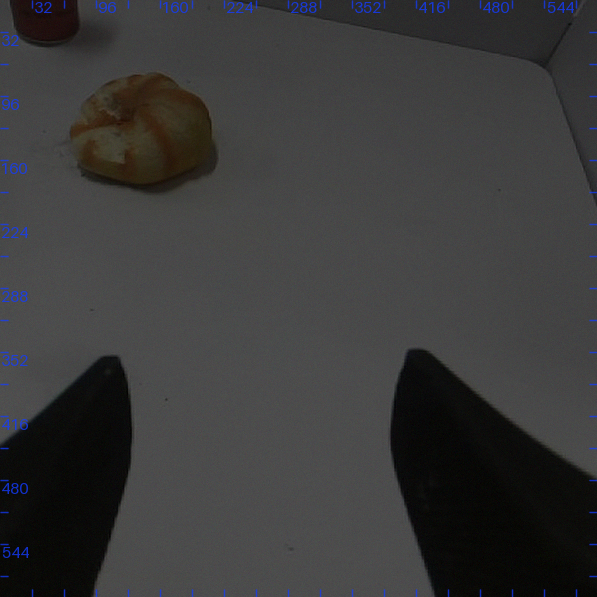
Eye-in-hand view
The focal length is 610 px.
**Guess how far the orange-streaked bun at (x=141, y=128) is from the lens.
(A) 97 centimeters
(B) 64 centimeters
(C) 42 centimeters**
C

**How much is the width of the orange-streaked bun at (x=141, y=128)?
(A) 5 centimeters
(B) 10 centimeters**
B

